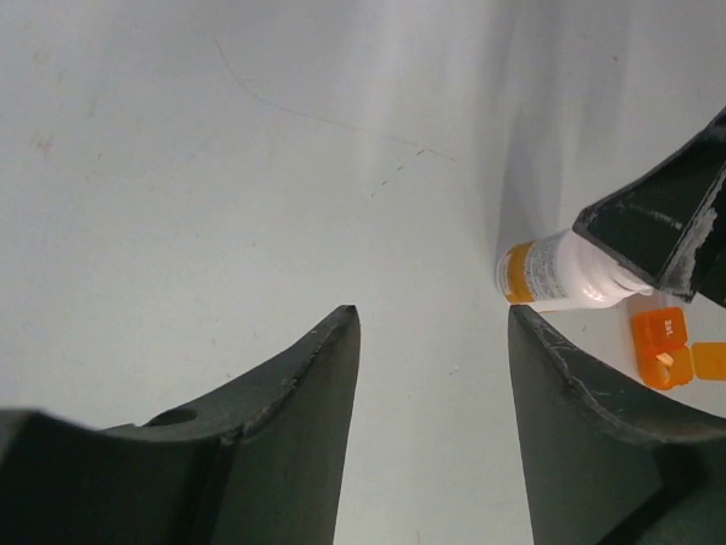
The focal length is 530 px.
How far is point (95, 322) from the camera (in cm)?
25.6
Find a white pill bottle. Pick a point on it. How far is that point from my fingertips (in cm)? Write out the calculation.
Where the fingertips would meet: at (431, 320), depth ≈ 14.9 cm
White pill bottle: at (560, 276), depth ≈ 29.9 cm
Forward = object depth - fingertip depth = 29.9 - 14.9 = 15.0 cm
Right of the fingertips ≈ 7.2 cm
Down from the fingertips ≈ -0.6 cm
Distance = √(forward² + right² + down²) = √(15.0² + 7.2² + (-0.6)²) = 16.6 cm
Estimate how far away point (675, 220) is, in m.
0.204
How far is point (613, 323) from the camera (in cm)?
40.2
